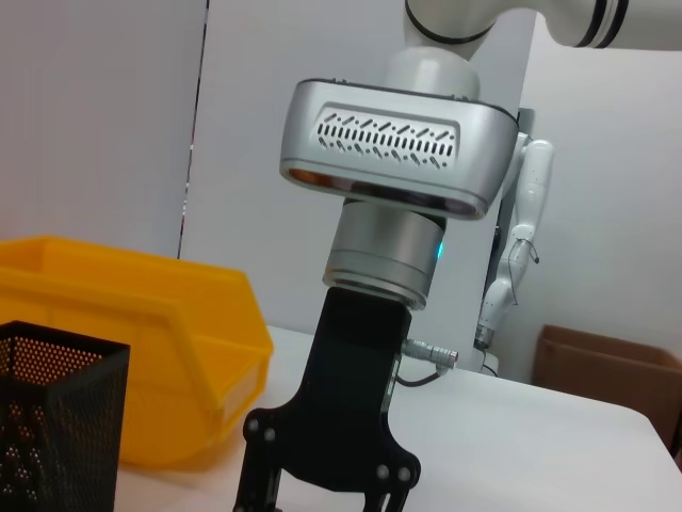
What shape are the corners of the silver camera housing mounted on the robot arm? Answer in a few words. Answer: Smooth and rounded
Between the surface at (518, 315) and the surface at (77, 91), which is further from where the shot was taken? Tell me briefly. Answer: That's the surface at (518, 315).
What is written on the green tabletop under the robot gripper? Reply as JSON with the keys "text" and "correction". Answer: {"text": null, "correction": "The tabletop is white, not green, and no writing is visible on it."}
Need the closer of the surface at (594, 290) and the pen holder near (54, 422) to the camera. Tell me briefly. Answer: the pen holder near (54, 422)
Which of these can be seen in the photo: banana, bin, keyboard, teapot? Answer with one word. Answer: Bin
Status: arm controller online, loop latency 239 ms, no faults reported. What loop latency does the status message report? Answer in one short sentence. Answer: The reported loop latency is 239 ms.
